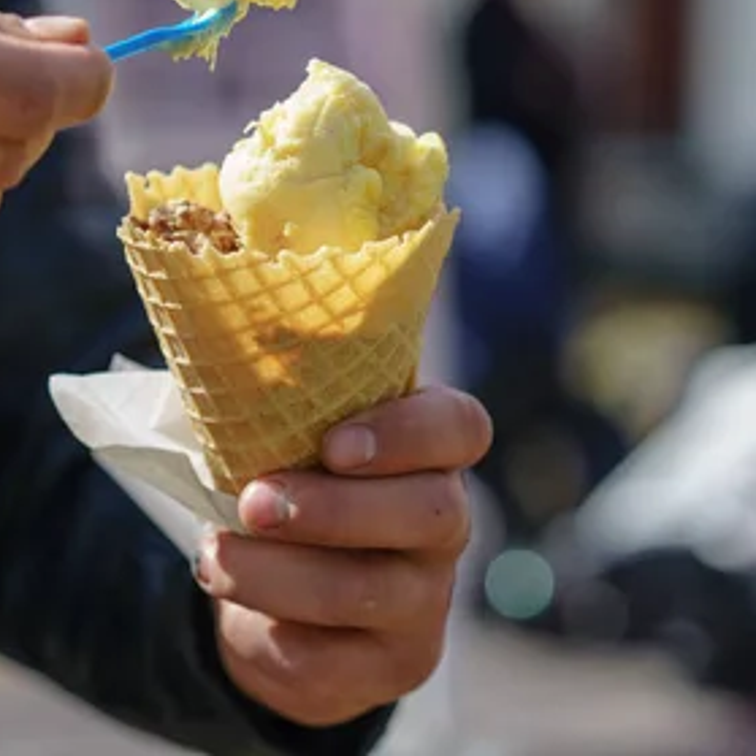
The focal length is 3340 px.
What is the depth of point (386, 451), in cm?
79.5
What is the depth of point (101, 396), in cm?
86.2
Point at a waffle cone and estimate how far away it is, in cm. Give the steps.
Position in the image: (280, 329)
Edge pixels: (147, 310), (421, 350)
Apparent span = √((421 - 147)² + (350 - 310)²) = 277 px
Physical span ≈ 6.7 cm
Depth = focal length · physical span / apparent span = 3340 · 6.7 / 277 = 80.8 cm
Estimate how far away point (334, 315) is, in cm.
80.3
